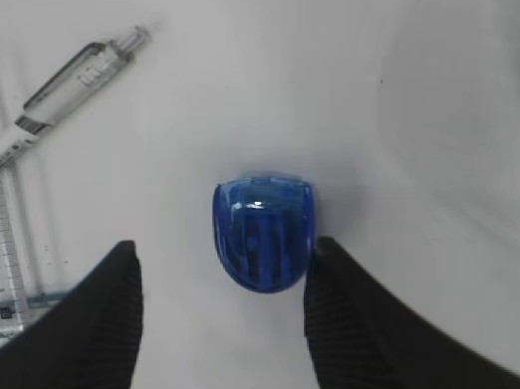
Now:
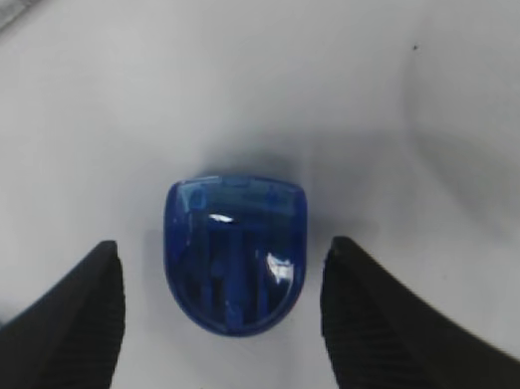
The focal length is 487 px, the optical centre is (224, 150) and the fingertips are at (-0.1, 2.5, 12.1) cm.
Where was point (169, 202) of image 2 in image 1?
[215, 197]
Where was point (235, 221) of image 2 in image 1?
[264, 208]
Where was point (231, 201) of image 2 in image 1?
[259, 195]
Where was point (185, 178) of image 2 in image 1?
[228, 180]
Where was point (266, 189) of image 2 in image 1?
[283, 185]
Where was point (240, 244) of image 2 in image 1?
[267, 224]
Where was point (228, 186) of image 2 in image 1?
[256, 184]
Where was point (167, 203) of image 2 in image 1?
[214, 198]
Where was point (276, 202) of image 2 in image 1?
[290, 194]
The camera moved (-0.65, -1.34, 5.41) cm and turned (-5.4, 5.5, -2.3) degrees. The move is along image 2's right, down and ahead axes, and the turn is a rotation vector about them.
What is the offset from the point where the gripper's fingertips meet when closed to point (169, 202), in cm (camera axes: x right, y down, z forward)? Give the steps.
Match in image 1: (215, 197)
Lens distortion: small
With the camera's turn undone = (215, 197) rotated by (5.4, -5.5, 2.3) degrees = (167, 150)
Disparity in y = 150 − 202 = -52 px
Pixels from centre = 150 − 150 = 0 px
Depth = (focal length × move down − pixels from centre × move ahead) / disparity = (487 × (-1.34) − 0 × 5.41) / (-52) = (-652.58 − 0) / (-52) = -652.58 / (-52) = 12.5 cm
Right of the camera = (x − centre x) × depth / focal length = (169 − 224) × 12.5 / 487 = -1.4 cm
Down from the camera = (y − centre y) × depth / focal length = (202 − 150) × 12.5 / 487 = 1.3 cm
From the fingertips = (right, down, depth) − fingertips = (-1.4, 1.3, 12.5) − (-0.1, 2.5, 12.1) = (-1.3, -1.2, 0.4) cm
Between the fingers? maybe
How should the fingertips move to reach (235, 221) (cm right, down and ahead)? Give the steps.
Match in image 1: (264, 208)
Lens distortion: small
With the camera's turn undone = (264, 208) rotated by (5.4, -5.5, 2.3) degrees = (216, 162)
Disparity in y = 162 − 221 = -59 px
Pixels from centre = 162 − 150 = 12 px
Depth = (focal length × move down − pixels from centre × move ahead) / disparity = (487 × (-1.34) − 12 × 5.41) / (-59) = (-652.58 − 64.92) / (-59) = -717.5 / (-59) = 12.2 cm
Right of the camera = (x − centre x) × depth / focal length = (235 − 224) × 12.2 / 487 = 0.3 cm
Down from the camera = (y − centre y) × depth / focal length = (221 − 150) × 12.2 / 487 = 1.8 cm
From the fingertips = (right, down, depth) − fingertips = (0.3, 1.8, 12.2) − (-0.1, 2.5, 12.1) = (0.4, -0.7, 0.1) cm
Between the fingers? yes
